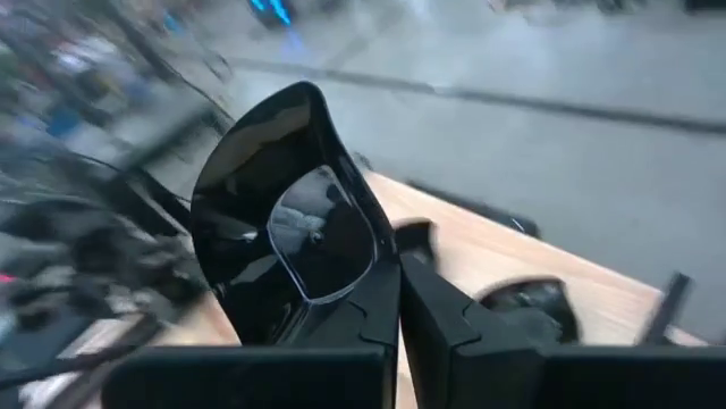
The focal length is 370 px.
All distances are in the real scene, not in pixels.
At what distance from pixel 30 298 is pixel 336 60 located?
2843mm

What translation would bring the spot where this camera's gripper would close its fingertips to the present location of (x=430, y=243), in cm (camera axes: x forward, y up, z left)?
(27.4, -2.2, -6.0)

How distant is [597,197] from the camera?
1419mm

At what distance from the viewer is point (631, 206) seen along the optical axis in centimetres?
134.8

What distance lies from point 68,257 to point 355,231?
50.4cm

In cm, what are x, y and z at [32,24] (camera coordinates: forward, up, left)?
(106.7, 53.3, 97.7)

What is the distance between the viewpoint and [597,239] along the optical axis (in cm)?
132.3

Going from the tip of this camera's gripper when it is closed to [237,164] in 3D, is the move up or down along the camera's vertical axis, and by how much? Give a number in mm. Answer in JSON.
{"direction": "up", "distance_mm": 34}

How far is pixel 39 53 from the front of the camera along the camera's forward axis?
1089 mm

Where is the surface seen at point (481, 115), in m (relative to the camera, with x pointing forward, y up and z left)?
(1.952, 0.483, -0.635)

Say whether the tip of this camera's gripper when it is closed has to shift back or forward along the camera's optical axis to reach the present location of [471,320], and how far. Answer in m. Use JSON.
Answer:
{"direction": "back", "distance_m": 0.044}

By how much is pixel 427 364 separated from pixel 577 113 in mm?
1994

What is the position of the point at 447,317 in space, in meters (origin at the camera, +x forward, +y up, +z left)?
(0.067, -0.021, -0.016)

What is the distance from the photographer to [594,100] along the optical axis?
1.711m

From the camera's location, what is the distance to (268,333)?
13.6 centimetres

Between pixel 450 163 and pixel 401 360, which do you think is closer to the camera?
pixel 401 360

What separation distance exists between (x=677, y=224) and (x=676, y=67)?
2.864 feet

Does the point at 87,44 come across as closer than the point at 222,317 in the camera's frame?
No

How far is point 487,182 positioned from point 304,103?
1.629 metres

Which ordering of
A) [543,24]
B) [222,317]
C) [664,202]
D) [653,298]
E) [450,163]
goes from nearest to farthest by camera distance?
[653,298] < [222,317] < [664,202] < [450,163] < [543,24]

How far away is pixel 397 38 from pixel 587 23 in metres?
1.293

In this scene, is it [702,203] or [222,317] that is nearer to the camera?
[222,317]

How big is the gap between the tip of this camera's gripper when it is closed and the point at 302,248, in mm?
41

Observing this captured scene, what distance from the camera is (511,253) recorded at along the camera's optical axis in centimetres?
38.0

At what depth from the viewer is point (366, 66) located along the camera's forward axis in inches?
106.90

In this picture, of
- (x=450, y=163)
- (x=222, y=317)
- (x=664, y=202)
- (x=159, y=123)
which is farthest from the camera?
(x=450, y=163)

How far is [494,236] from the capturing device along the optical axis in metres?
0.401
